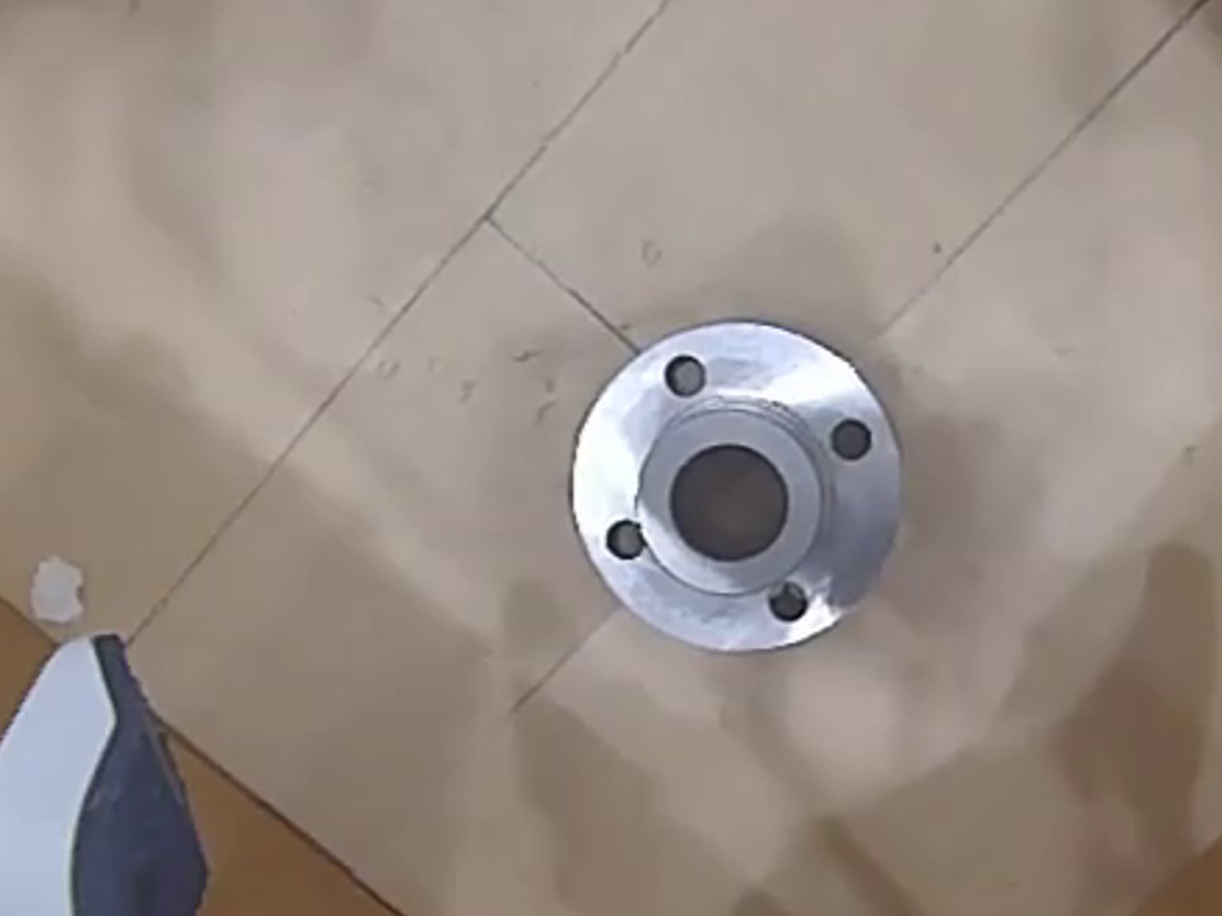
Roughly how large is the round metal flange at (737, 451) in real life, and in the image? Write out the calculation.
Real size: about 5.5 cm
Endpoints: (737, 321), (737, 650)
Size in the image = 650 - 321 = 329 px
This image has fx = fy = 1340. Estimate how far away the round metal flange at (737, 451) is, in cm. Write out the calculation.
Distance = focal length * real size / size in the image = 1340 * 5.5 / 329 = 22.4 cm
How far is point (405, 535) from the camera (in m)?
0.24
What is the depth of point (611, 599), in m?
0.24
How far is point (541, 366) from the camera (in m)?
0.23
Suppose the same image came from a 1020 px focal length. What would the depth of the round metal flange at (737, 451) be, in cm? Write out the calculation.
Distance = focal length * real size / size in the image = 1020 * 5.5 / 329 = 17.1 cm
